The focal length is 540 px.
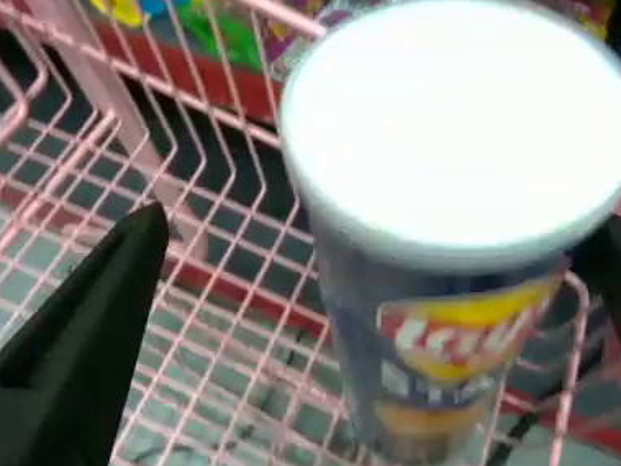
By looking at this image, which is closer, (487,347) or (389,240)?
(389,240)

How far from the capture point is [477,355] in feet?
0.416

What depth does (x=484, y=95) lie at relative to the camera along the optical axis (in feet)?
0.339

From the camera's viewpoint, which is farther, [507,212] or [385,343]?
[385,343]

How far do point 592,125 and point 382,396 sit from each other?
10.1 centimetres

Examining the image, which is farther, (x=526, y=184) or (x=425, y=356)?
(x=425, y=356)

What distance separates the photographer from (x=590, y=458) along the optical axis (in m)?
0.815

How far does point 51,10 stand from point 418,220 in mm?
329

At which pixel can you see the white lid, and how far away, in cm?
(462,117), 10.1 cm

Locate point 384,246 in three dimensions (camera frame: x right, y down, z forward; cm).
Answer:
(1.3, 0.3, 9.3)

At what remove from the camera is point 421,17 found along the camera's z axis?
0.115m

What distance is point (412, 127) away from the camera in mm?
101

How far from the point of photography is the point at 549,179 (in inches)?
3.70

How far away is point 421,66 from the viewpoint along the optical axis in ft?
0.355

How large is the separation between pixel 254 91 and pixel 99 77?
0.163 meters

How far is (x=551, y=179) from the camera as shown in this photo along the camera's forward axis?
0.309 ft

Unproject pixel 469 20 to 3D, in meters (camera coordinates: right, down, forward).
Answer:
(0.034, -0.046, 0.114)

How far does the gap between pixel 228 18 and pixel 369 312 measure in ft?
1.509
